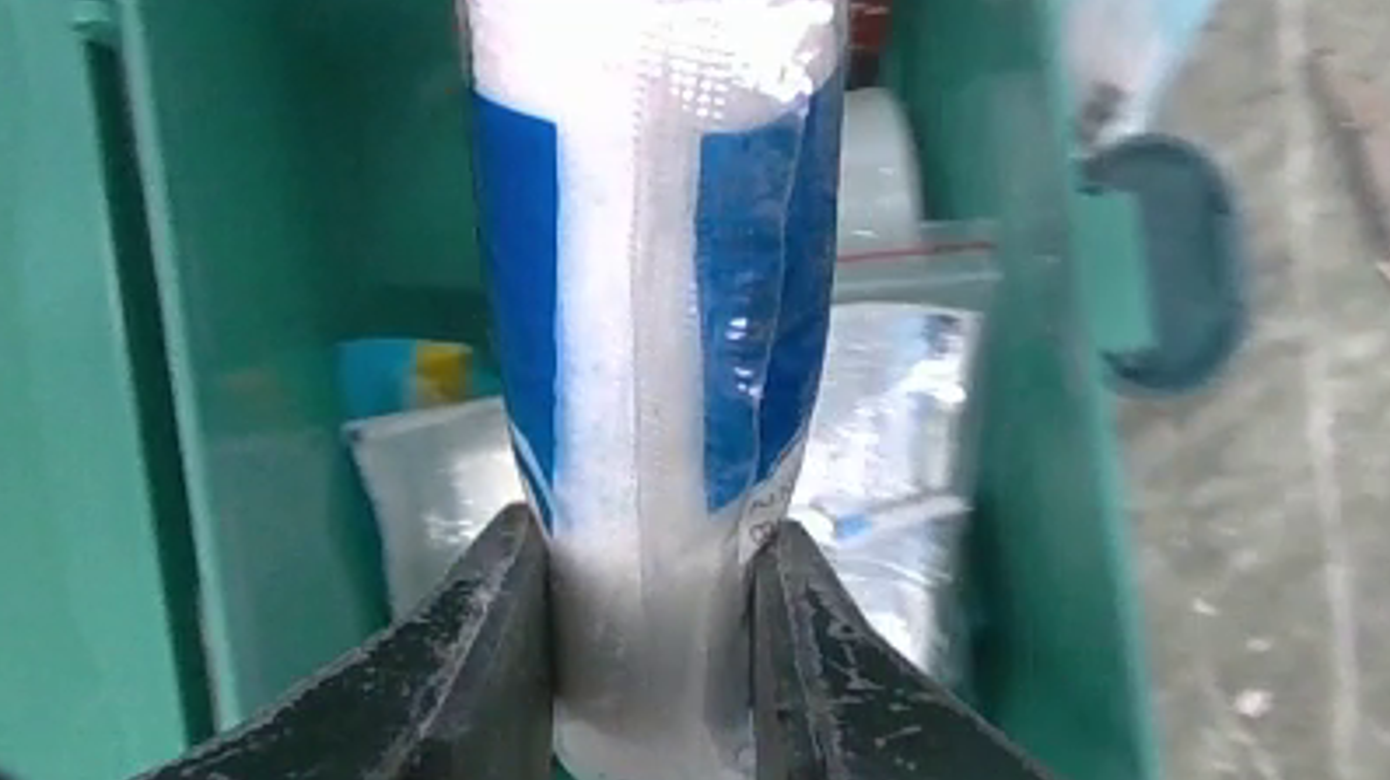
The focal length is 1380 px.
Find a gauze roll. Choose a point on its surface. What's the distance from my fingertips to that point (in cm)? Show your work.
Where the fingertips would meet: pixel (732, 549), depth ≈ 14.9 cm
Gauze roll: pixel (659, 68), depth ≈ 10.2 cm
Ahead = object depth - fingertip depth = 10.2 - 14.9 = -4.7 cm
Right of the fingertips ≈ -0.6 cm
Down from the fingertips ≈ -4.2 cm
Total distance = sqrt(ahead^2 + right^2 + down^2) = sqrt((-4.7)^2 + (-0.6)^2 + (-4.2)^2) = 6.3 cm
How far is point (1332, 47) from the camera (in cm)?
35.9
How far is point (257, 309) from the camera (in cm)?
26.8
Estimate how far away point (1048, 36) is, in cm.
23.1
